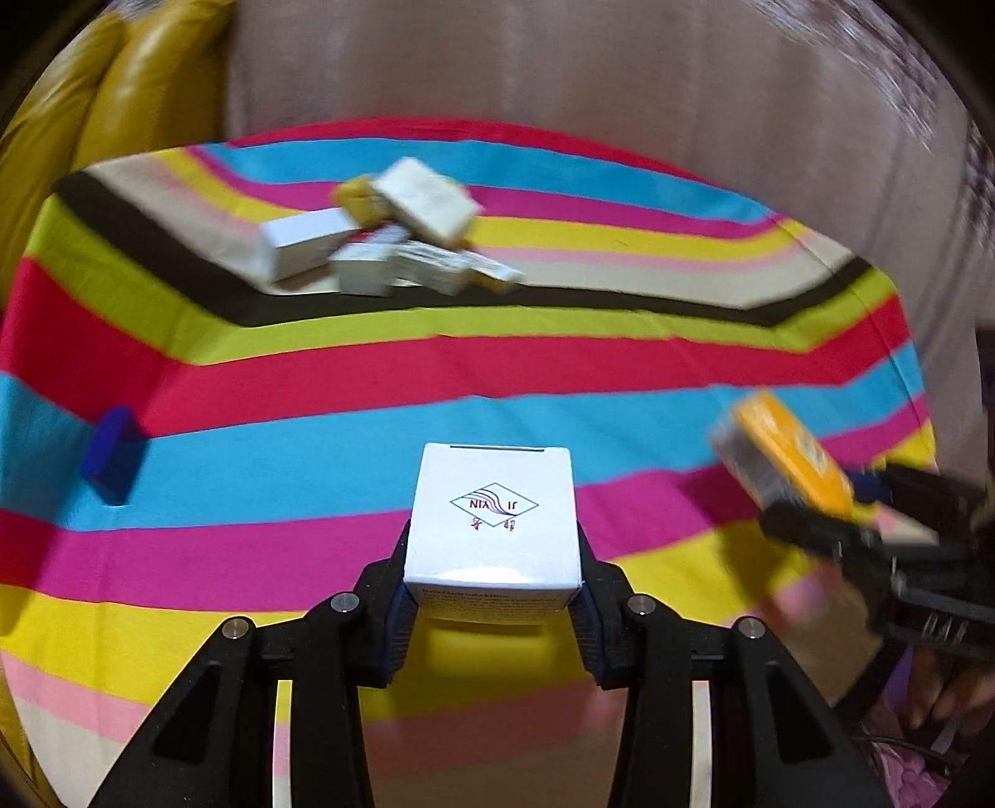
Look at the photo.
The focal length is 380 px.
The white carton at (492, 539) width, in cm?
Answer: 4.2 cm
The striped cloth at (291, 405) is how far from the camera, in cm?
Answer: 19.7 cm
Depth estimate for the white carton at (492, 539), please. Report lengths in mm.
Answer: 90 mm
